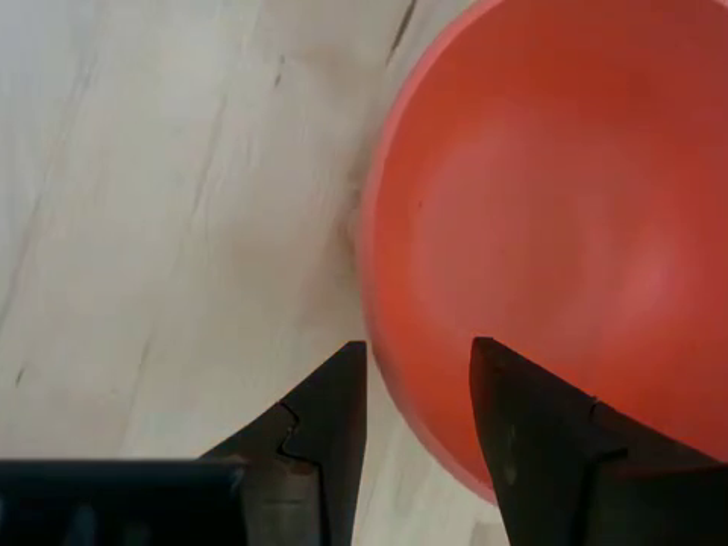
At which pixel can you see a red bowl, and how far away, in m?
[602, 228], 0.193 m

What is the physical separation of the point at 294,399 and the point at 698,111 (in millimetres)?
171

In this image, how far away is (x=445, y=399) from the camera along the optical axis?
155 millimetres

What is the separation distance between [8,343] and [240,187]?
3.68 inches

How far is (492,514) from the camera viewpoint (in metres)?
0.210

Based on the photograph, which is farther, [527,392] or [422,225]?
[422,225]

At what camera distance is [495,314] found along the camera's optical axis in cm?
19.0

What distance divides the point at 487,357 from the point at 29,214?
0.511 ft

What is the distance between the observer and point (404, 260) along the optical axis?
0.173m

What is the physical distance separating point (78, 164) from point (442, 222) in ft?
0.422

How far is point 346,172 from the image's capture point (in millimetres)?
190

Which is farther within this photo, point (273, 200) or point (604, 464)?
point (273, 200)

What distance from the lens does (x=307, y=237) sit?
0.187 m

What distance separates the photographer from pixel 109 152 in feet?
0.552

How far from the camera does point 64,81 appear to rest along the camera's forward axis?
16.4cm

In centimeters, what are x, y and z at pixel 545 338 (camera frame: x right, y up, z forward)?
(7.1, -2.6, 19.1)

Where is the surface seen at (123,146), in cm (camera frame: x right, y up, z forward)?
(-8.3, 4.4, 16.9)

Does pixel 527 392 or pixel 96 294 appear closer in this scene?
pixel 527 392
